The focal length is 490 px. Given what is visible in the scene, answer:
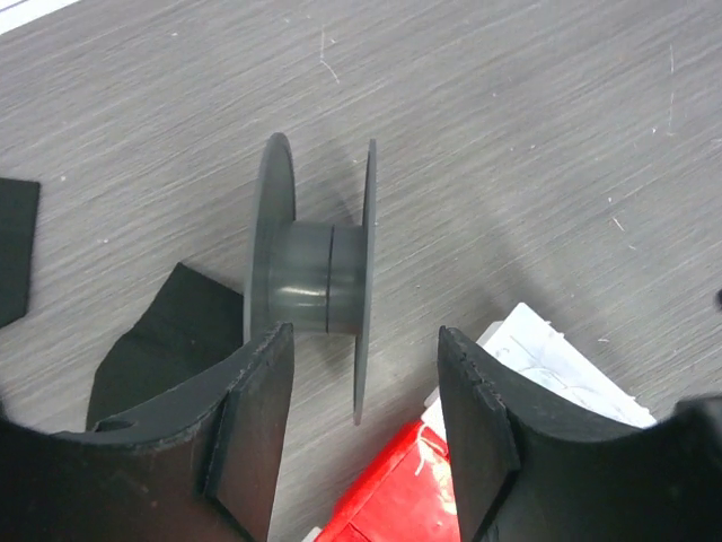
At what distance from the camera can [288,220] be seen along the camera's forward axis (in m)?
0.36

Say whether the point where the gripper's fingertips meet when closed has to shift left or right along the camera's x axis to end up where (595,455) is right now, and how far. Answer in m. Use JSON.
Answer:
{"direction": "right", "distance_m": 0.021}

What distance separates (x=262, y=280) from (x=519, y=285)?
10.59 inches

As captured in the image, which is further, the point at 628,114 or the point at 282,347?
the point at 628,114

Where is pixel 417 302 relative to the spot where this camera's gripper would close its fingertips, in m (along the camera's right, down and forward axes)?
(0.052, 0.010, 0.304)

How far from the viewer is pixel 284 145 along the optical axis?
336 millimetres

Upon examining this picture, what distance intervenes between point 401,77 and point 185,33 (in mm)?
214

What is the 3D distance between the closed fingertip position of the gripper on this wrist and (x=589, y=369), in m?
0.29

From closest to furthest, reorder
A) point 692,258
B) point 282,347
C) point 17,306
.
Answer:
point 282,347 → point 17,306 → point 692,258

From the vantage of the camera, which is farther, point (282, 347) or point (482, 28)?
point (482, 28)

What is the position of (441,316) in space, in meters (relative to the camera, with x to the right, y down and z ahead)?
(0.076, 0.043, 0.453)

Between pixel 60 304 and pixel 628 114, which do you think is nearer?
pixel 60 304

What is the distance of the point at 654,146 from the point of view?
0.48 metres

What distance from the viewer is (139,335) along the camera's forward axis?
0.43 m

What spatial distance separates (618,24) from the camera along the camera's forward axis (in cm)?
49.3

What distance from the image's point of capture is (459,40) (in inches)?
19.09

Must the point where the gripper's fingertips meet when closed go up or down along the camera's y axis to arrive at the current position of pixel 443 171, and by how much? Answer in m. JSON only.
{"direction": "up", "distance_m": 0.115}

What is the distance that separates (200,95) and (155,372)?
0.857 ft

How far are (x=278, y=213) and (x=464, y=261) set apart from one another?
20.6cm

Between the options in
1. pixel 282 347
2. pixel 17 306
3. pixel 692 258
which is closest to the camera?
pixel 282 347

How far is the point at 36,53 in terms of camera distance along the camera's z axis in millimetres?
471

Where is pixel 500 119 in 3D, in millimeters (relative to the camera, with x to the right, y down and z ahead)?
(138, -149, 477)

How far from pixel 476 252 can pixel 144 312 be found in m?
0.31

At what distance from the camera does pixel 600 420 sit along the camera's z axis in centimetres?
7.2

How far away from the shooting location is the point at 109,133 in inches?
18.24

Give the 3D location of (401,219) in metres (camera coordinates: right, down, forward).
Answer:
(0.038, -0.048, 0.462)

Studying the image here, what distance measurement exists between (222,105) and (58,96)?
15.5 cm
